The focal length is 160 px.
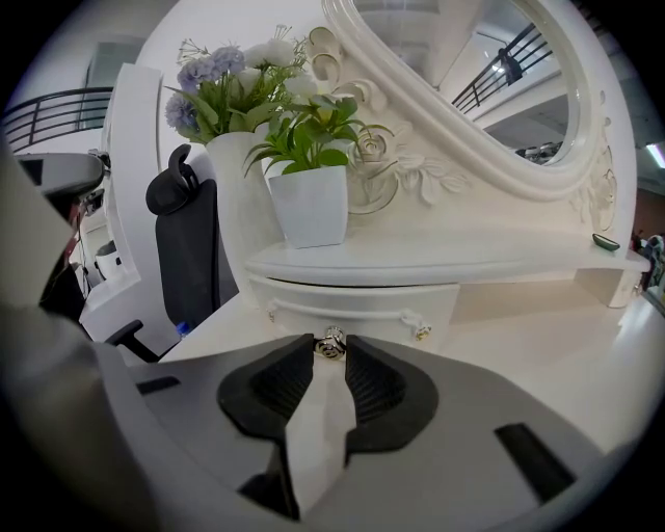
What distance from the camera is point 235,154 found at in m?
0.15

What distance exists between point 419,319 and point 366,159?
177 millimetres

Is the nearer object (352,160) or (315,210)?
(315,210)

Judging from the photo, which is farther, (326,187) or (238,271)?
(238,271)

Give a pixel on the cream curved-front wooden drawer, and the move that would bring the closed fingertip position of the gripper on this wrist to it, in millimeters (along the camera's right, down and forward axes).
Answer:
(353, 304), offset (23, -20, 9)

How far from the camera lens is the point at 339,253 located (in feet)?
0.42

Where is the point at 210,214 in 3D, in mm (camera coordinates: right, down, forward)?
(-281, -107, 300)

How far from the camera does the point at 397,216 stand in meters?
0.19

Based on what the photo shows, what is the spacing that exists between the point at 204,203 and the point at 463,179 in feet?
1.67

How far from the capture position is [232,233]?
179 mm

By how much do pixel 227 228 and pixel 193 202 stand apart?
0.31 meters

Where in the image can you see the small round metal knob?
[330, 342]

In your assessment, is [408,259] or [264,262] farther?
[264,262]

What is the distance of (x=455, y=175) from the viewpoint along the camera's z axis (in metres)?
0.16

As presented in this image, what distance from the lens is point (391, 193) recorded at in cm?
18.7

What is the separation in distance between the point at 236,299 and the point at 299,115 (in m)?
0.26

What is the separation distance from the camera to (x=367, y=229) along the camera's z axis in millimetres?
208

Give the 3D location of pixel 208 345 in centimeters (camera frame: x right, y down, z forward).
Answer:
(-15.7, 10.7, 15.3)

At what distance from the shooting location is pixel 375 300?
112 millimetres
